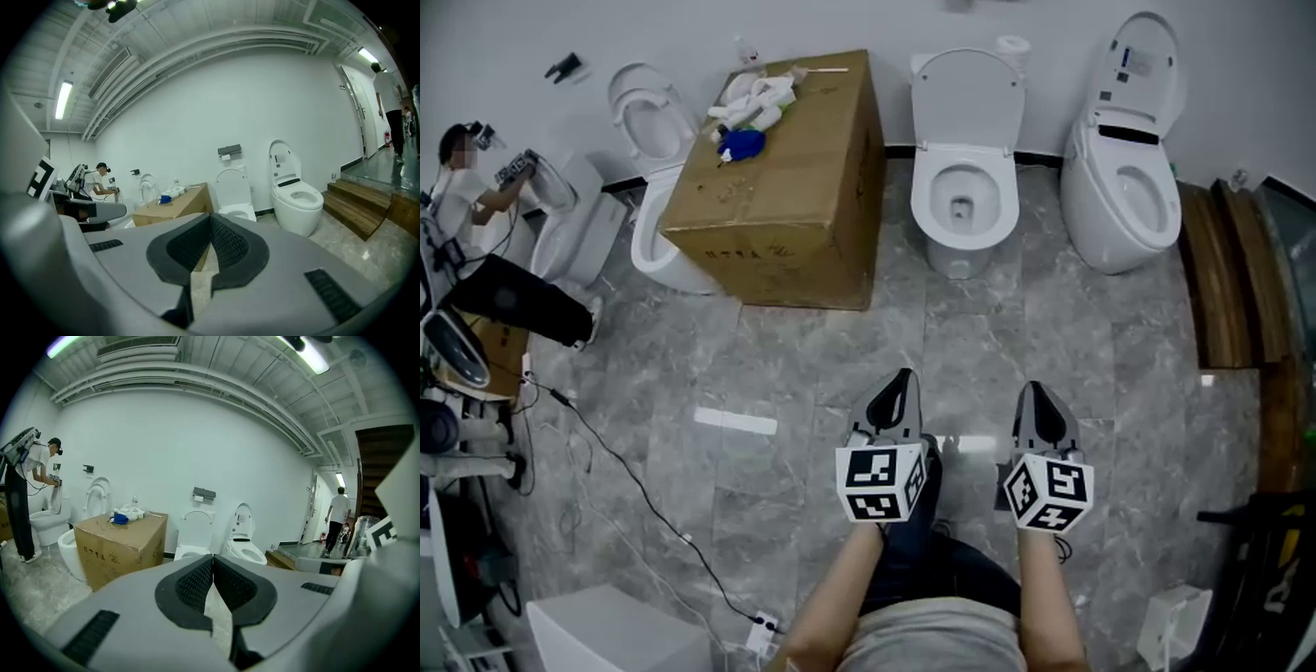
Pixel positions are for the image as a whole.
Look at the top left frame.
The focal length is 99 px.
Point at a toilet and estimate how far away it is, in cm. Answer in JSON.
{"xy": [234, 196], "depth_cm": 100.9}
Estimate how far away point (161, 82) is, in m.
1.346
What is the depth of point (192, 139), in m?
1.346
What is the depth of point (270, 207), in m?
1.239
